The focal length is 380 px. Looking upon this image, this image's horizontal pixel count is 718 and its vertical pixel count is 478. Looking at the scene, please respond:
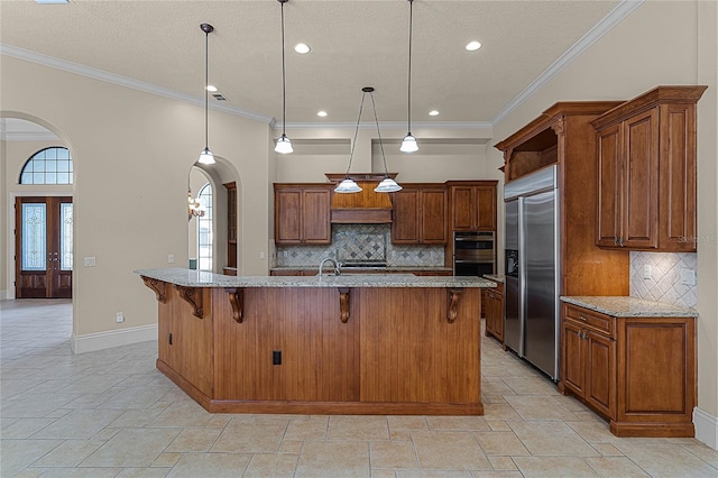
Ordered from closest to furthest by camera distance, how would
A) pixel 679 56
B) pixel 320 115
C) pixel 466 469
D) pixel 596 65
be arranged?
pixel 466 469
pixel 679 56
pixel 596 65
pixel 320 115

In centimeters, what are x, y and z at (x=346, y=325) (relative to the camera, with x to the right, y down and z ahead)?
(-10, 70, 307)

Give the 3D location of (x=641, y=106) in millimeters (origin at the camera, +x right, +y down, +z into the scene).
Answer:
(2010, -947, 2732)

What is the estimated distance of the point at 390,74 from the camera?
4758 mm

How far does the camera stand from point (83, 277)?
183 inches

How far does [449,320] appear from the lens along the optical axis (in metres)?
3.01

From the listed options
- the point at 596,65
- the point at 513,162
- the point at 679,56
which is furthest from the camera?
the point at 513,162

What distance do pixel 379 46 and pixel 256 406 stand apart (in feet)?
12.1

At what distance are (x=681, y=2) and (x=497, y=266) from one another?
4.39 metres

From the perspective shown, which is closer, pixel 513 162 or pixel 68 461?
pixel 68 461

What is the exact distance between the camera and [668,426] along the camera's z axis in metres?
2.66

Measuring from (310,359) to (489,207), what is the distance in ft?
15.3

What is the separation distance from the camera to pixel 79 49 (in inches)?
165

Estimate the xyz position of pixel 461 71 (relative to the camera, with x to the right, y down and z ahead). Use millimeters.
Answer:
(1243, -2031, 4645)

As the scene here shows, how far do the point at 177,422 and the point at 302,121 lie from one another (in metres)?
5.12

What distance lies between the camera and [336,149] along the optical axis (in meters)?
7.15

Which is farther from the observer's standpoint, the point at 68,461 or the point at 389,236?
the point at 389,236

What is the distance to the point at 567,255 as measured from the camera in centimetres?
336

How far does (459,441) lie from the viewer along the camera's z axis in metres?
2.61

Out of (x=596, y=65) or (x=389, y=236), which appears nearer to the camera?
(x=596, y=65)

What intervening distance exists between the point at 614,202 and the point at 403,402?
91.1 inches

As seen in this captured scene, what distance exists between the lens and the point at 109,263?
484 centimetres

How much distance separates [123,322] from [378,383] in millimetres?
3746
